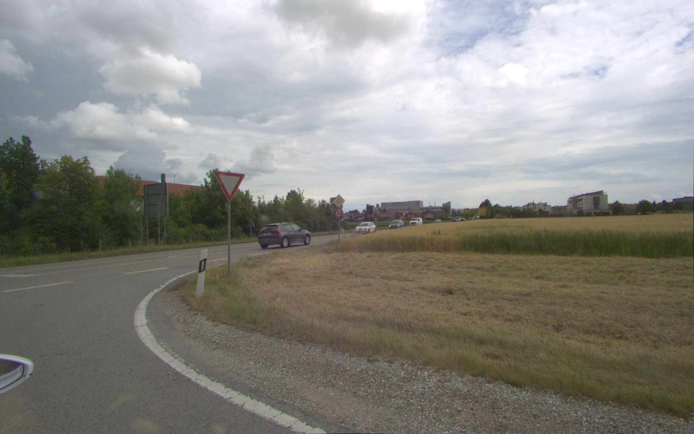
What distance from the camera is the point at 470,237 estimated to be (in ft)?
55.1

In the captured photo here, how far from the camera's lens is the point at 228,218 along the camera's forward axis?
1730 inches

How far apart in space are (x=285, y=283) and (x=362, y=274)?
2270 millimetres

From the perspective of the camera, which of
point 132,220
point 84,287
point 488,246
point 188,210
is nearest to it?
point 84,287

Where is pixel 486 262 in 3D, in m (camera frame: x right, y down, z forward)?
(4.98, 1.32, 12.72)

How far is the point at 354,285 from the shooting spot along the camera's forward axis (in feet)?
28.7

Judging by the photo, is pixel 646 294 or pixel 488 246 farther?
pixel 488 246

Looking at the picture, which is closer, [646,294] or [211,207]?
[646,294]

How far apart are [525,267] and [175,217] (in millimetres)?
36601

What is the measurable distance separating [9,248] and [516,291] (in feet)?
110

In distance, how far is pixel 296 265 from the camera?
12355mm

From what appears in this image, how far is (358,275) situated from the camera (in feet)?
33.3

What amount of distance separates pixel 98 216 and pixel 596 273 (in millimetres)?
32785

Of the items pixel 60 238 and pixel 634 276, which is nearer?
pixel 634 276

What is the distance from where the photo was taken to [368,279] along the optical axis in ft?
32.1

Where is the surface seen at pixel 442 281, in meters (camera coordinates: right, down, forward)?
(2.48, 1.43, 9.22)

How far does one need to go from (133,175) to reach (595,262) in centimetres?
4147

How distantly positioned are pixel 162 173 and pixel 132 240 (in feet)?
25.4

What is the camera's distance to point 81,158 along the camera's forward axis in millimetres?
27917

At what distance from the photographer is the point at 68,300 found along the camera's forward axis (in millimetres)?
7179

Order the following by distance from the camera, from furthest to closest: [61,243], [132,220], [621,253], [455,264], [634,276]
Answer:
1. [132,220]
2. [61,243]
3. [621,253]
4. [455,264]
5. [634,276]

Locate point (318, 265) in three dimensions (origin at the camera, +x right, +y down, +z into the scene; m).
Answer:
(-0.97, 1.36, 11.95)

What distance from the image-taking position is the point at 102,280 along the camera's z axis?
385 inches
